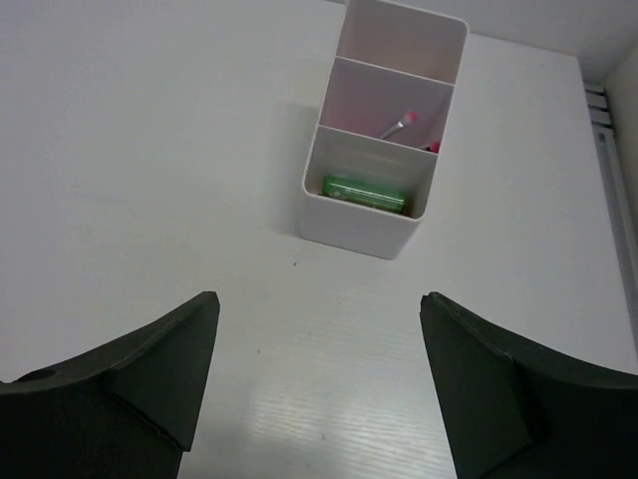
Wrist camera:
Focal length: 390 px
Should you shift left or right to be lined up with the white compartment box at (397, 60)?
I'm going with right.
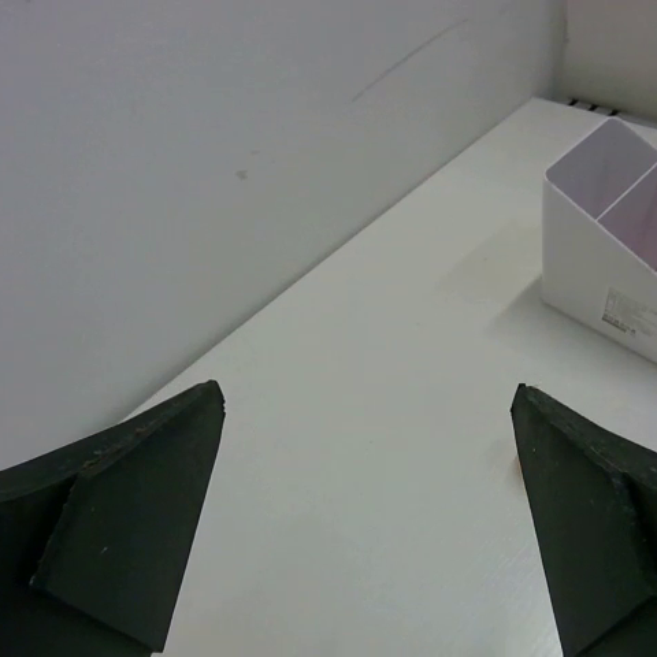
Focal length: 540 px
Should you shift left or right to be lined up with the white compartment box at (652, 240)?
I'm going with right.
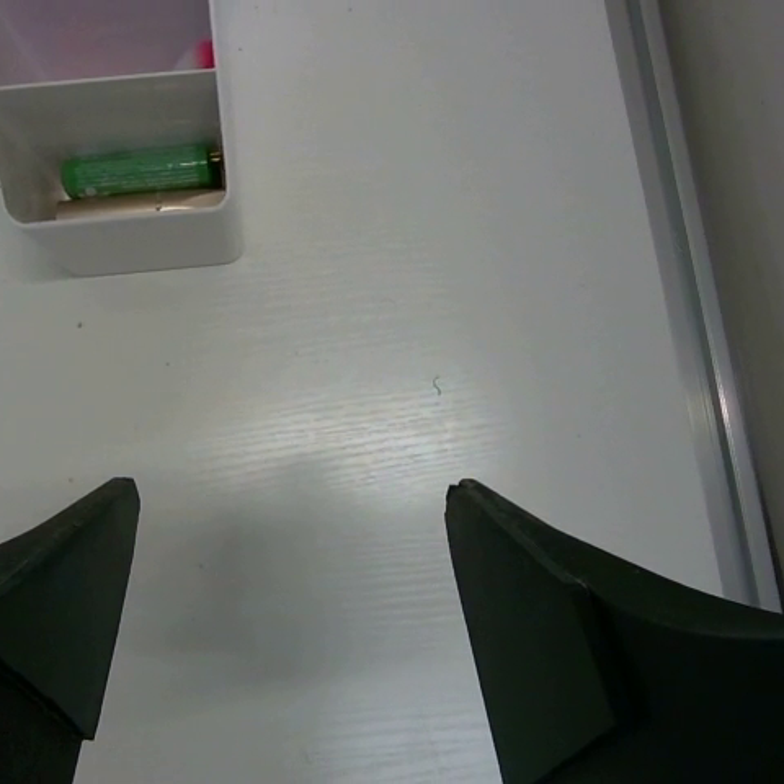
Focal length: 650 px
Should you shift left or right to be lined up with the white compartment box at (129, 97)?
I'm going with left.
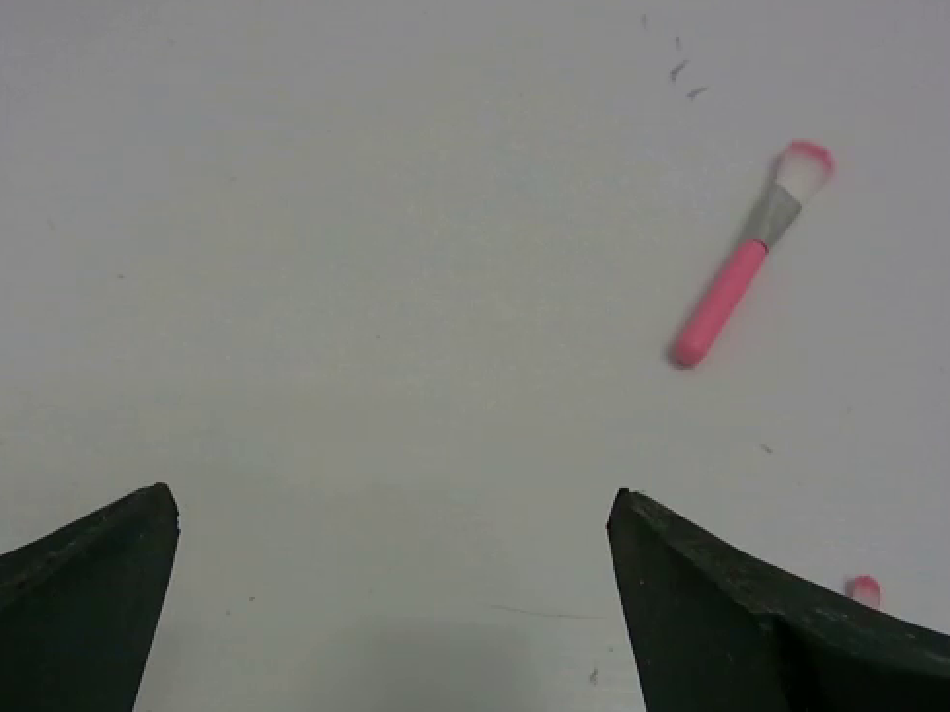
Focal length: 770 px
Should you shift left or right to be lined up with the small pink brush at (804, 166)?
I'm going with right.
